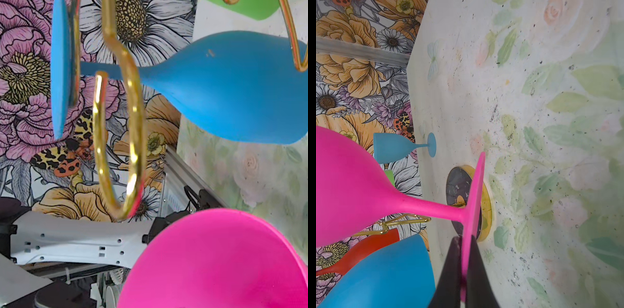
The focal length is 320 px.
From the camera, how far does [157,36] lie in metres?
0.763

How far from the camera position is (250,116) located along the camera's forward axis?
0.684 feet

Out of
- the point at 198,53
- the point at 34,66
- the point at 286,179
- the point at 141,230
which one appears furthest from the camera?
the point at 34,66

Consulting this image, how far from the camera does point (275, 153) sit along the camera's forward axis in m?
0.465

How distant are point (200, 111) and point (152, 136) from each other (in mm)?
634

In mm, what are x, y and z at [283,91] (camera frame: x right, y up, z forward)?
(87, 40, 204)

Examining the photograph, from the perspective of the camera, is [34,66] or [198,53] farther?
[34,66]

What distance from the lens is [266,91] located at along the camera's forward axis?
0.202 meters

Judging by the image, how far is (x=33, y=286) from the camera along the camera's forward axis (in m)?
0.411

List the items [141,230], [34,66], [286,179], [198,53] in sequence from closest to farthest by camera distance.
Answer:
[198,53], [286,179], [141,230], [34,66]

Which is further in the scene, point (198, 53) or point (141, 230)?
point (141, 230)

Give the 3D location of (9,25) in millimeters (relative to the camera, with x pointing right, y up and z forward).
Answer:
(-239, 216, 686)

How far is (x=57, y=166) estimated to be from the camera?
31.87 inches

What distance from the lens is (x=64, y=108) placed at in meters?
0.180

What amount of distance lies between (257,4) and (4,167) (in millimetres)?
650

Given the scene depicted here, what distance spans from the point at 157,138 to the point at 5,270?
473 millimetres

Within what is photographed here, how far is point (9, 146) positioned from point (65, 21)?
2.094 feet

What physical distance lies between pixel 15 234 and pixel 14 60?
0.322 meters

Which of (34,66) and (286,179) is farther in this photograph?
(34,66)

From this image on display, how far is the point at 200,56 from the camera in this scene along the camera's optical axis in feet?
0.676

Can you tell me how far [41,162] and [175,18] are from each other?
41.1 centimetres

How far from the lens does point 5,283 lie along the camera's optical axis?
419 mm

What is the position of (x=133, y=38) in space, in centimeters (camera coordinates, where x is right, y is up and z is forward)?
(-3.6, 23.7, 75.0)
